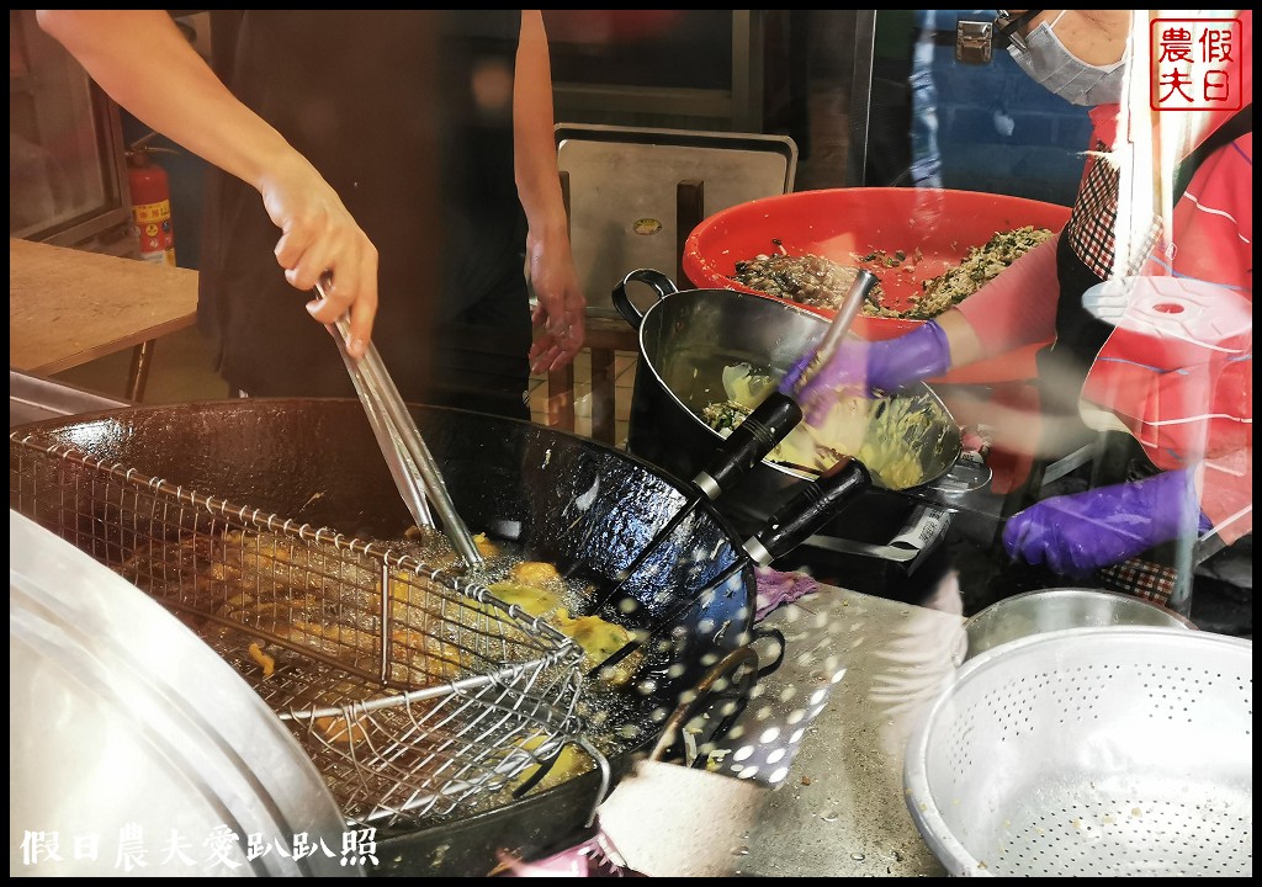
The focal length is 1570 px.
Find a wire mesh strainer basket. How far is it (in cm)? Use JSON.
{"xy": [332, 637], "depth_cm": 138.0}
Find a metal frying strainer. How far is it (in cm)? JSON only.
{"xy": [1091, 758], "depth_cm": 136.9}
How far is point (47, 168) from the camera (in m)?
1.37
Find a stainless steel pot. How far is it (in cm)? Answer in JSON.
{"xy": [696, 382], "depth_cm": 150.0}
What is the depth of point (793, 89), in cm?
138.8
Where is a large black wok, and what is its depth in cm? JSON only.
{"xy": [494, 500], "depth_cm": 160.0}
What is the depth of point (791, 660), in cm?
150.7
